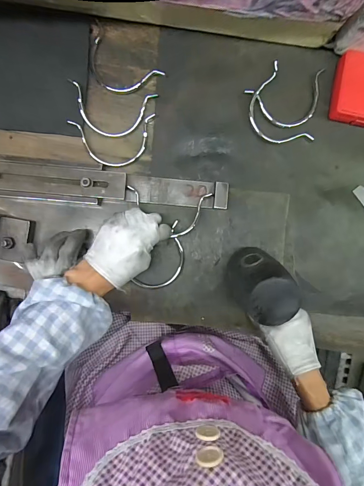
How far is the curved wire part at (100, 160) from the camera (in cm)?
44.8
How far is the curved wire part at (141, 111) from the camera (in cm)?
44.4
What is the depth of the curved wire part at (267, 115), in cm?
44.7
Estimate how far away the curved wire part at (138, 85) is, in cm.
43.7
